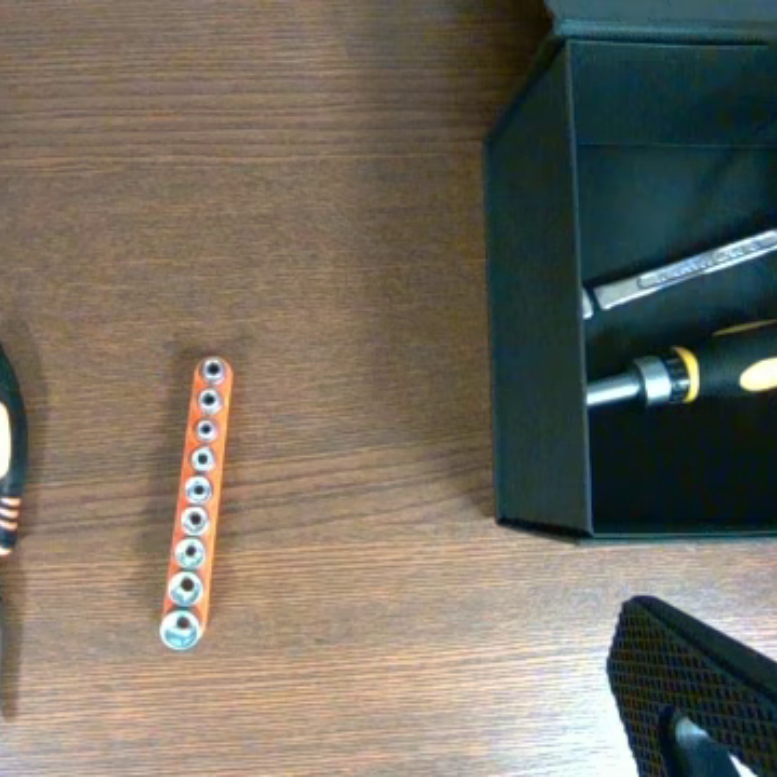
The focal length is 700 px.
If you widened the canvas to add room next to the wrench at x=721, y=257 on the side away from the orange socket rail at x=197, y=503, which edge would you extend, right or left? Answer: right
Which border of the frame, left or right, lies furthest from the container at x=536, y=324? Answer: left
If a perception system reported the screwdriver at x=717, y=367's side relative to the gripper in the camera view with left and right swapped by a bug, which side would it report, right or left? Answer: left
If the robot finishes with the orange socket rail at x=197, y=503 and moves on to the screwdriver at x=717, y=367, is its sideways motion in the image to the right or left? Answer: right
